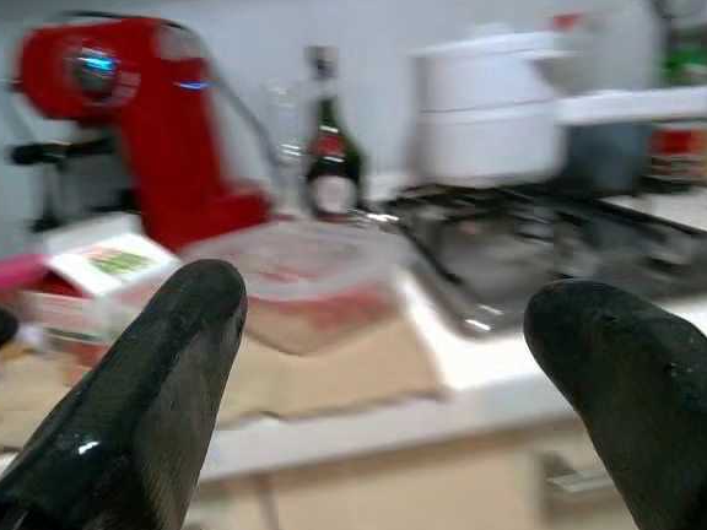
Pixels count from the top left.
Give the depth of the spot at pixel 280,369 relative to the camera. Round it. 32 cm
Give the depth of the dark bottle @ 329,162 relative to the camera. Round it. 67 cm
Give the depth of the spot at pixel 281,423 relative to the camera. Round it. 28 cm
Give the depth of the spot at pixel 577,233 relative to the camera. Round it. 46 cm
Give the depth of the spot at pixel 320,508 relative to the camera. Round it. 32 cm
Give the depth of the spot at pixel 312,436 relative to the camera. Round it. 28 cm
